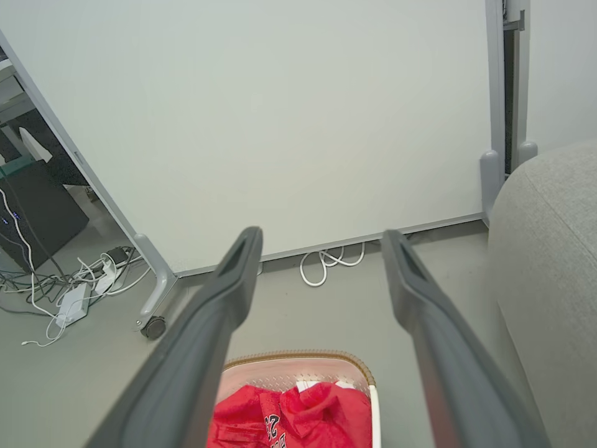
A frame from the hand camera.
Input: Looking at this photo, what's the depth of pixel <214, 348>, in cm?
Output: 7.1 centimeters.
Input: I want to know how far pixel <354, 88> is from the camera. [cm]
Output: 62.3 centimeters.
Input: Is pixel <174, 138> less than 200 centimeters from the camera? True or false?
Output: True.
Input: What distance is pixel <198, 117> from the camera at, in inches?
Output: 28.0 inches.
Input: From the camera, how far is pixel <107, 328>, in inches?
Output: 40.6 inches.
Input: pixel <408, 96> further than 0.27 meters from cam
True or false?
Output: True.
